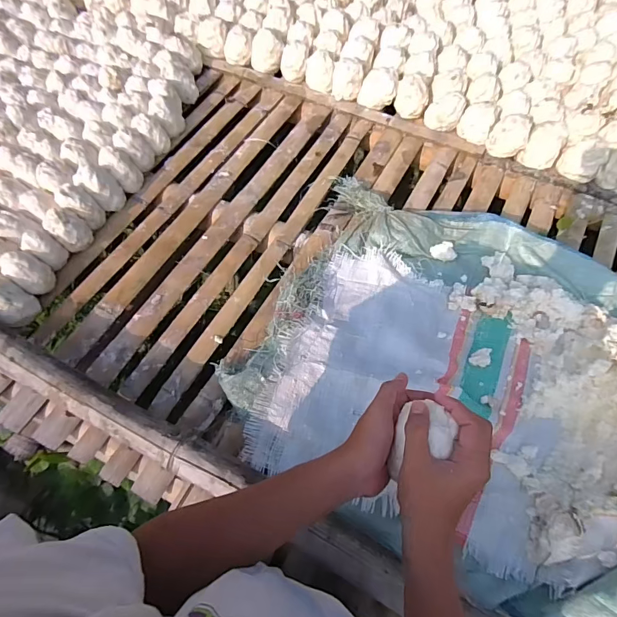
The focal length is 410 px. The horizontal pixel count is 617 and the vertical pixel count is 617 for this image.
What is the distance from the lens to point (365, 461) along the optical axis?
1.373 ft

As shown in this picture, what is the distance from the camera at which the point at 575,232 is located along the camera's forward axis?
912 mm

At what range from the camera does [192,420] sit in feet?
2.184

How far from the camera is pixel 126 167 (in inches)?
34.30

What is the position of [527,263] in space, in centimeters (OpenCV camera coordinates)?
(43.8, -8.7, 85.0)

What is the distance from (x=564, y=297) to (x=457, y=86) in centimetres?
56.1

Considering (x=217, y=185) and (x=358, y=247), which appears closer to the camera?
(x=358, y=247)

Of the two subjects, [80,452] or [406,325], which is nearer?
[80,452]

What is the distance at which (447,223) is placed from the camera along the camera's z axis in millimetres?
893

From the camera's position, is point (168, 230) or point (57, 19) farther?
point (57, 19)

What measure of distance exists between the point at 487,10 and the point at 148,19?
2.957 ft

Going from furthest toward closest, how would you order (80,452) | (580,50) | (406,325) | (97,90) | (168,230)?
(580,50), (97,90), (168,230), (406,325), (80,452)

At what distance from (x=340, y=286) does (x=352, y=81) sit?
568 mm

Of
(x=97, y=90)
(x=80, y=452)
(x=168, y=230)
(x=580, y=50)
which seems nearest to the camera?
(x=80, y=452)

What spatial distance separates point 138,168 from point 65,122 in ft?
0.607

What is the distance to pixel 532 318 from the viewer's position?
0.799 metres

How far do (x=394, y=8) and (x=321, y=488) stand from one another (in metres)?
1.286

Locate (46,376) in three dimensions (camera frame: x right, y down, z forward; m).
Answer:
(-0.400, 0.106, 0.596)

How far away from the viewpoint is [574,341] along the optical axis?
769 mm

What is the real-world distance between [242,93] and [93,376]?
0.832 meters

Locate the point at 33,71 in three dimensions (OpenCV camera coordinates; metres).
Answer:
(-0.663, -0.564, 0.981)

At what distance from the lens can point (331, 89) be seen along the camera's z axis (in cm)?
108.7

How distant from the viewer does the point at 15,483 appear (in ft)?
4.008
